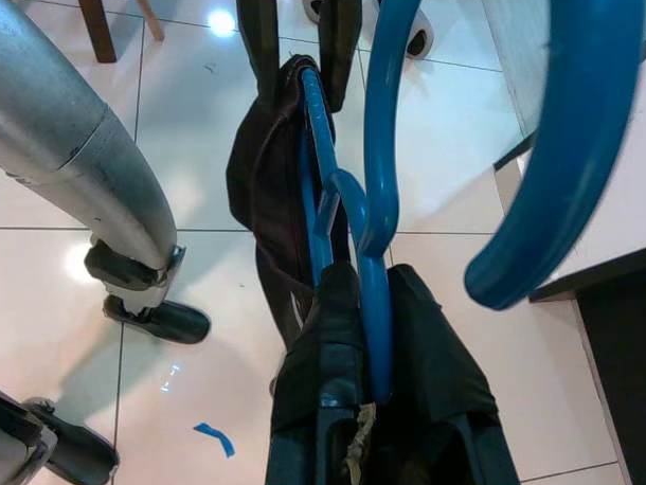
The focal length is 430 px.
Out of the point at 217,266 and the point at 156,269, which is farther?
the point at 217,266

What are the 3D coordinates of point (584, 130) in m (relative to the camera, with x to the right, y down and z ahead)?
(0.036, -0.015, 0.057)

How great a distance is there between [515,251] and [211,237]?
76.2 cm

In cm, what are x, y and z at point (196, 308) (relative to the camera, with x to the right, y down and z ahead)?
(-22.0, 11.4, 74.8)

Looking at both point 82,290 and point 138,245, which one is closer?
point 138,245

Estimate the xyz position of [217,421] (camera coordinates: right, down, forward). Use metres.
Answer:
(-0.171, 0.291, 0.698)

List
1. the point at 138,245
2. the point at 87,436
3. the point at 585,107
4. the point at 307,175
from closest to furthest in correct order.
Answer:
the point at 585,107 → the point at 307,175 → the point at 138,245 → the point at 87,436

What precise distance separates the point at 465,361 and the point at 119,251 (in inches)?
16.68

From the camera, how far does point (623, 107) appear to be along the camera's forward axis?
5.6cm

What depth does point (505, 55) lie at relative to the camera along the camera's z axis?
3.753 ft

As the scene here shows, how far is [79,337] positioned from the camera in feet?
2.257

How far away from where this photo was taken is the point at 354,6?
180mm

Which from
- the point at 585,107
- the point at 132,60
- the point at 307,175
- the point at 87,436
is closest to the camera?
the point at 585,107

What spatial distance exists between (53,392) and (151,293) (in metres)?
0.301

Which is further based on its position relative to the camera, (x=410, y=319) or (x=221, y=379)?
(x=221, y=379)

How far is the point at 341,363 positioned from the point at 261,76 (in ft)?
0.500

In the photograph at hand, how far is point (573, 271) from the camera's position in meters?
0.834

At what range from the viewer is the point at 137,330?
0.713 m

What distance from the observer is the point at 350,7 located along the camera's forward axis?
0.589 feet

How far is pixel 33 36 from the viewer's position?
0.817 feet

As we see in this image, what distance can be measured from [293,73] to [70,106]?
0.565ft

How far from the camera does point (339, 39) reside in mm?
187

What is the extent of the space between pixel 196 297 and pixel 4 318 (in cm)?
28.9
